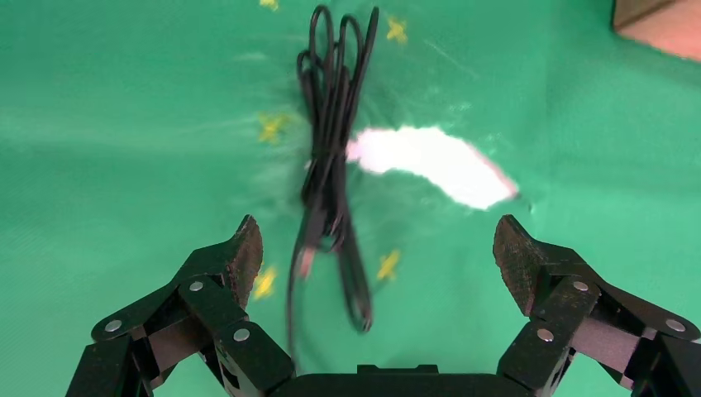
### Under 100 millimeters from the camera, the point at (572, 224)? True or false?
false

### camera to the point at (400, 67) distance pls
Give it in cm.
approx. 19.6 centimeters

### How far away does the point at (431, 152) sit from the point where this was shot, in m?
approx. 0.198 meters

